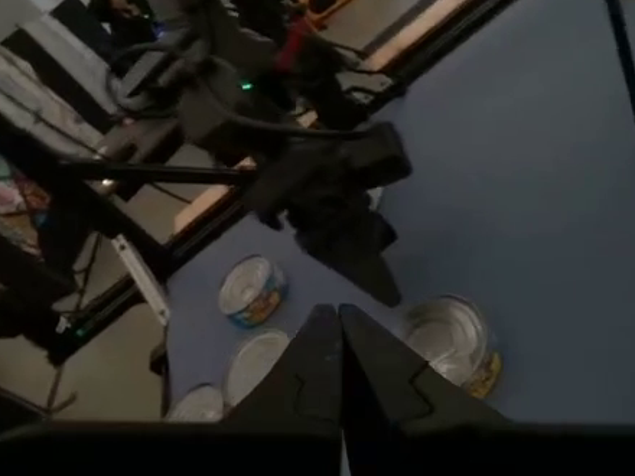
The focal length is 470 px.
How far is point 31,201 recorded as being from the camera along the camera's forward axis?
132.06 inches

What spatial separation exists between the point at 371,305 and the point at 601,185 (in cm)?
21.6

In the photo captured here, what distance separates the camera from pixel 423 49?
68.3 centimetres

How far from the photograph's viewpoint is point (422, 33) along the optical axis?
0.722 meters

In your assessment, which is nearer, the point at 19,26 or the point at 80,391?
the point at 80,391

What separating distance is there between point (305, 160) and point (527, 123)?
0.953 feet

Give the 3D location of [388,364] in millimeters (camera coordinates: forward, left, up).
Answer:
(76, -11, -20)

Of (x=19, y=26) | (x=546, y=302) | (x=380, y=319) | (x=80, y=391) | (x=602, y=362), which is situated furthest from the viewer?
(x=19, y=26)

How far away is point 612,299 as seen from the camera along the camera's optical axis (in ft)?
1.087

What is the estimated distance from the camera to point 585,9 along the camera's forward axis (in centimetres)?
54.7

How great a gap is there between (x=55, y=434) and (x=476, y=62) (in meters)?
0.655

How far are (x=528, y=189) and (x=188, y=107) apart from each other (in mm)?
304

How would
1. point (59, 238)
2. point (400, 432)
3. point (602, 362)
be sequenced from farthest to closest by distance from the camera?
point (59, 238), point (602, 362), point (400, 432)

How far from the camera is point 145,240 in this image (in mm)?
703

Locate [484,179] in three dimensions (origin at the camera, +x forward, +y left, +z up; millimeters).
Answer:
(471, -163, 57)

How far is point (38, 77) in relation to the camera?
4.222 m

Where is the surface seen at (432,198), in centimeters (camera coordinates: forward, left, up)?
(49.8, -11.8, 4.1)

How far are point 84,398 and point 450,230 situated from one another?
2.471 metres

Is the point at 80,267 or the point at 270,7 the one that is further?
the point at 80,267

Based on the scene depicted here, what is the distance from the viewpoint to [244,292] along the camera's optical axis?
53.0cm

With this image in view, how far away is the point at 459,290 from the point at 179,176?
0.422m

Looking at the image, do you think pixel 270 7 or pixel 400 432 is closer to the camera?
pixel 400 432

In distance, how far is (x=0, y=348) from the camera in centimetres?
312.6
